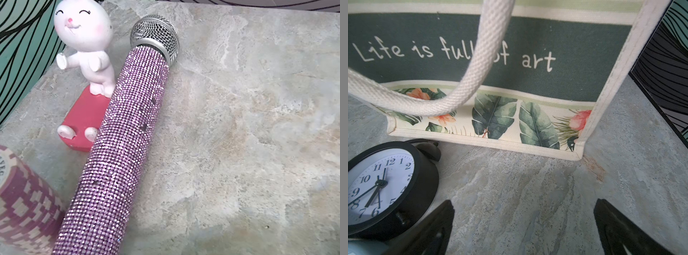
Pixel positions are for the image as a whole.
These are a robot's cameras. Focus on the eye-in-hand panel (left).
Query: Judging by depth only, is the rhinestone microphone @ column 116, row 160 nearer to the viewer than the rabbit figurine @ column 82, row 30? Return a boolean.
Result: true
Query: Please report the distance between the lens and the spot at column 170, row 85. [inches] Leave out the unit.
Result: 10.7
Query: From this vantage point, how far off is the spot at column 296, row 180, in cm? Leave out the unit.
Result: 17.6
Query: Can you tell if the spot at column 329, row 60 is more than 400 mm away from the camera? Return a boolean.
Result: false
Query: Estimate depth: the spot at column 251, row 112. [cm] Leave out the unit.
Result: 22.9
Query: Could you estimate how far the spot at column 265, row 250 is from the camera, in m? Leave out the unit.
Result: 0.146
